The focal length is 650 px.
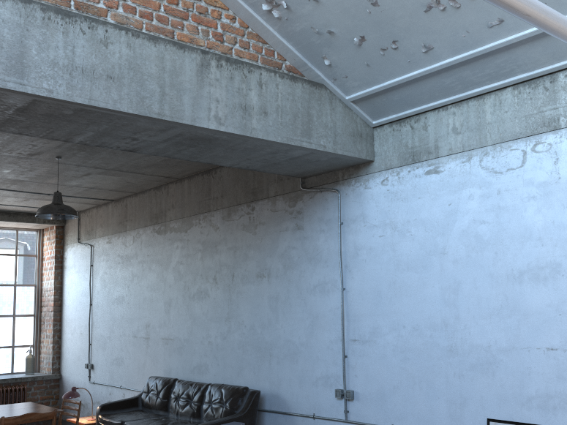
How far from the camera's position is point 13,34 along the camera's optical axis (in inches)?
176

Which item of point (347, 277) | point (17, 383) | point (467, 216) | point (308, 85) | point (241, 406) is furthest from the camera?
point (17, 383)

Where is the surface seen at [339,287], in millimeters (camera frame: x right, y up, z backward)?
(593, -802, -6873)

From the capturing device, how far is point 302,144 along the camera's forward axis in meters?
6.02

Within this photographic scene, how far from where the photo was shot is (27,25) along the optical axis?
4530 mm

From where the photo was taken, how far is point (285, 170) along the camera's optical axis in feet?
23.0

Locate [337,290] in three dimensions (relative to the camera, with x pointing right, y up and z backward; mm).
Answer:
(578, -827, -6887)

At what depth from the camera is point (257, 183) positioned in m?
8.16

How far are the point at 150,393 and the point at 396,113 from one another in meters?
5.31

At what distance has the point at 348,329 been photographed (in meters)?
6.72

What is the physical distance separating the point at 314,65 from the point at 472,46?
154 centimetres

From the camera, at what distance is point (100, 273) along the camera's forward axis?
454 inches

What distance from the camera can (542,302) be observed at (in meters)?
5.07

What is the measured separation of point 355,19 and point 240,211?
3.56 m

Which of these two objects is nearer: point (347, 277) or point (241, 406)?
point (347, 277)

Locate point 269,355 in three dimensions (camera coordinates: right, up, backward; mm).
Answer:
(-164, -1696, -7692)

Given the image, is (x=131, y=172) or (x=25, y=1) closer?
(x=25, y=1)

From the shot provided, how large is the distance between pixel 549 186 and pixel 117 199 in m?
7.89

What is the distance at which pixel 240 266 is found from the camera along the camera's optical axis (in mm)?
8297

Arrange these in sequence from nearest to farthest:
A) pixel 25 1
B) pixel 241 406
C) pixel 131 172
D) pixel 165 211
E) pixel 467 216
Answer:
pixel 25 1
pixel 467 216
pixel 241 406
pixel 131 172
pixel 165 211

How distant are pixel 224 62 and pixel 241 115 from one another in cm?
47

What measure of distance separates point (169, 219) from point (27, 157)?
2.29 metres

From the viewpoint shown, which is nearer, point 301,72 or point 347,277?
point 301,72
